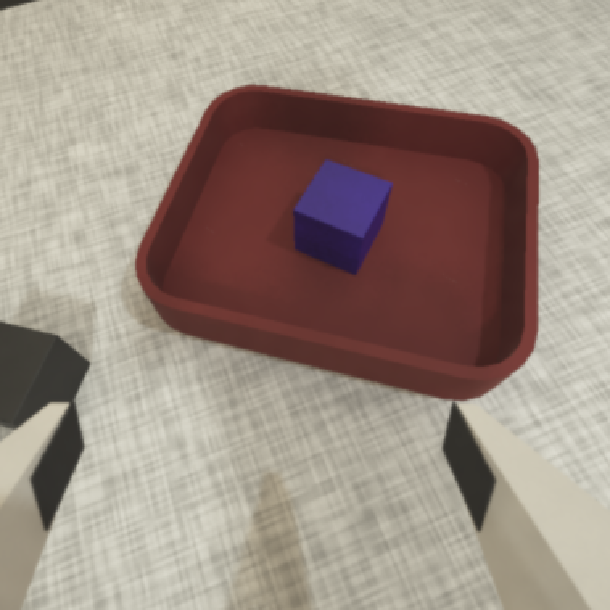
Query: How far is the tray located at (414, 269) beyond the cube located at (10, 374) as seen from the camera? No need to be exact.
Result: About 0.07 m.
Query: Give me the depth of the block located at (340, 216). No need to be exact.
Result: I'd say 0.23 m.
Query: How far away does pixel (409, 90) sit from the point where this was shot? No need to be exact.
Result: 0.33 m or so.
